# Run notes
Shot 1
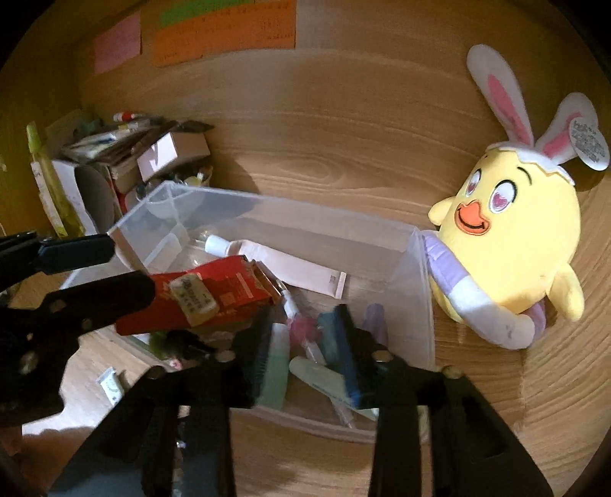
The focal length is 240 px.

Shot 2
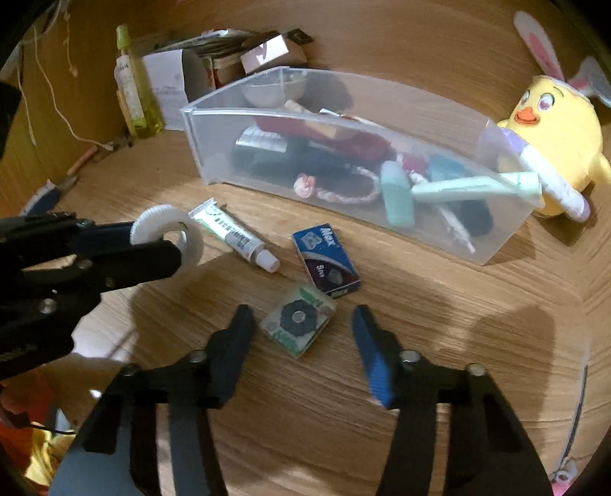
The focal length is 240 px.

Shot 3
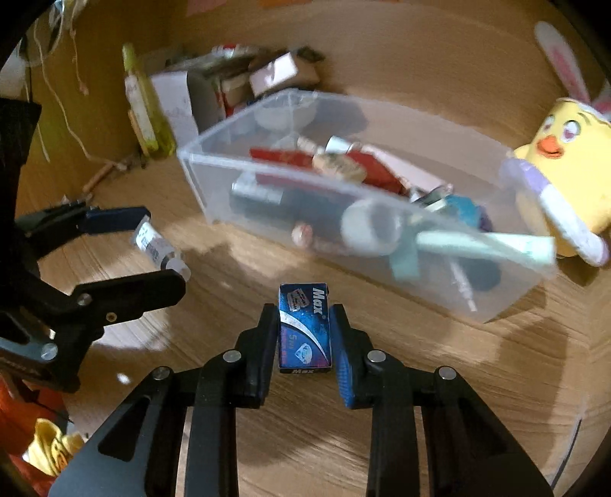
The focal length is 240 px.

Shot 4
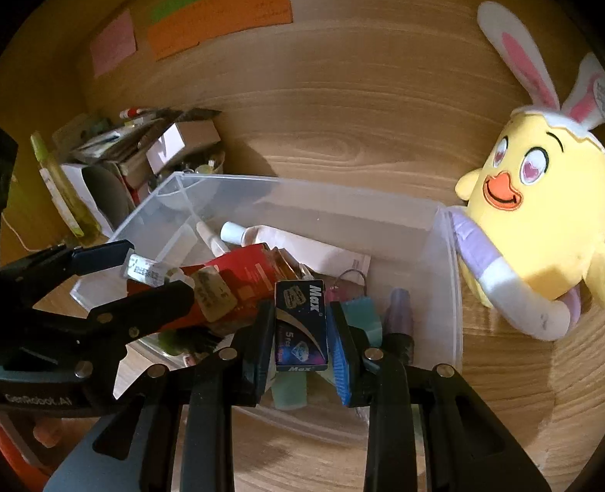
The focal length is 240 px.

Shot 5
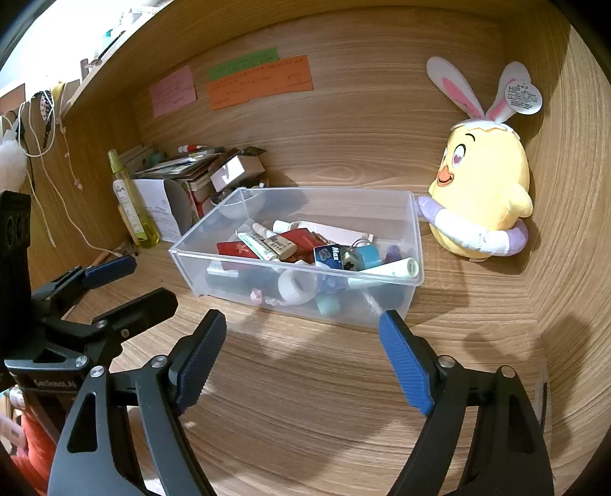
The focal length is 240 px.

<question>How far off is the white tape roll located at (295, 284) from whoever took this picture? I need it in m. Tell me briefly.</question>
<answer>It's roughly 0.207m from the lens.</answer>
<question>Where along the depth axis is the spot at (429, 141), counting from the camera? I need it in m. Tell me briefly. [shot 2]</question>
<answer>Somewhere near 0.223m.</answer>
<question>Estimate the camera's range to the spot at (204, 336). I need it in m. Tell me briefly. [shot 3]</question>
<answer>The depth is 0.144m.</answer>
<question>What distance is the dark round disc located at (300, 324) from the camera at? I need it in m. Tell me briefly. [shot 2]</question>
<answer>It's about 0.113m away.</answer>
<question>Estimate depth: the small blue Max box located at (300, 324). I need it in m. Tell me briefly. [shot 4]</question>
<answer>Around 0.117m.</answer>
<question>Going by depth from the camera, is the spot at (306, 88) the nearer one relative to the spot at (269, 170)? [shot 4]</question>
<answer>Yep</answer>
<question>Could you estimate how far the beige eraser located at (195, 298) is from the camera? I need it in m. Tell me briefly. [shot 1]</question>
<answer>The beige eraser located at (195, 298) sits about 0.154m away.</answer>
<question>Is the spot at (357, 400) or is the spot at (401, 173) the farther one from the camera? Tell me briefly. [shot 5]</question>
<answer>That would be the spot at (401, 173).</answer>
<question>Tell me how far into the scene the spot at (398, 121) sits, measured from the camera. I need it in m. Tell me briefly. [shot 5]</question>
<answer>0.300m or so.</answer>
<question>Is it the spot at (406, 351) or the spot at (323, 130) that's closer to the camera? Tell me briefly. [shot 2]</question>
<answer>That's the spot at (406, 351).</answer>
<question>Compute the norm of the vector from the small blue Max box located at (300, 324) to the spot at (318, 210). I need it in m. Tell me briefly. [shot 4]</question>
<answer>Best guess: 0.109m.</answer>
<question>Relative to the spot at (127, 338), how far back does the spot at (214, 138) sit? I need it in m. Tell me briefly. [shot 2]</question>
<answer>Roughly 0.040m farther from the camera.</answer>
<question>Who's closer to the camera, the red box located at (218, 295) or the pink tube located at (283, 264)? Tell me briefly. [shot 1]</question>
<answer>The red box is closer.</answer>
